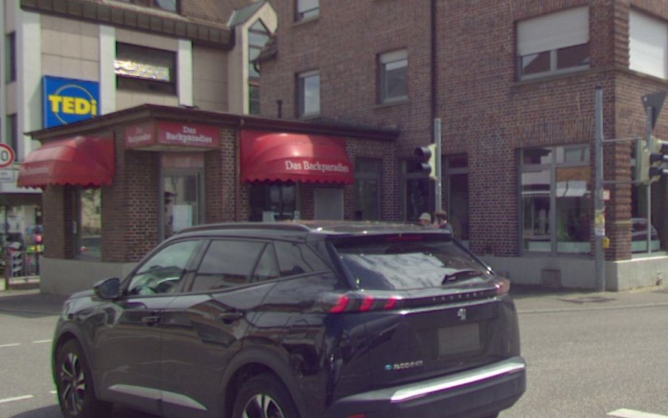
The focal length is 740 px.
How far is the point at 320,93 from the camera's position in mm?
22915

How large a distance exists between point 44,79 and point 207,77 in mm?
7047

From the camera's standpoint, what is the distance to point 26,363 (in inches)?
383

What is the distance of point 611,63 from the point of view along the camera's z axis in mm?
14934

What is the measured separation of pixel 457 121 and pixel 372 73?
361 centimetres

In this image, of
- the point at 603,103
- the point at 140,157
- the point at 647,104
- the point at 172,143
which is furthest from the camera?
the point at 140,157

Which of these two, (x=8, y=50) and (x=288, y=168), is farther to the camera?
(x=8, y=50)

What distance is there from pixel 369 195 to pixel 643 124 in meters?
8.44

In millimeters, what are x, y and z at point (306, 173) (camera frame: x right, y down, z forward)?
(-568, -794, 17362)

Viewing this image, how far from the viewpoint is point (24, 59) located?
98.5ft

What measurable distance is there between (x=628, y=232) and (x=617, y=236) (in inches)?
19.7

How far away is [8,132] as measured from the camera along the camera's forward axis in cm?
3165

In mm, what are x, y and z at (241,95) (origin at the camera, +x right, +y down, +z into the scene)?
(-4038, -4980, 34837)

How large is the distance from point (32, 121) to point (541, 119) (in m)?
20.9

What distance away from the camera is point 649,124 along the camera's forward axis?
15797mm

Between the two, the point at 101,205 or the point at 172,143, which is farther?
the point at 101,205

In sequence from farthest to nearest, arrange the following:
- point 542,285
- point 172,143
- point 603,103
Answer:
point 172,143 → point 603,103 → point 542,285

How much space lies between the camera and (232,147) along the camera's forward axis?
57.1ft

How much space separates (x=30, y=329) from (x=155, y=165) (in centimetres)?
531

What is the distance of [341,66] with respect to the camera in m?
22.2

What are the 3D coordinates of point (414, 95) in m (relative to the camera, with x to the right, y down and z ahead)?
(2.15, -2.92, 19.60)

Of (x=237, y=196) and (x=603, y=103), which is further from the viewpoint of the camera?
(x=237, y=196)

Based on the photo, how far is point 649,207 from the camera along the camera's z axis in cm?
1587
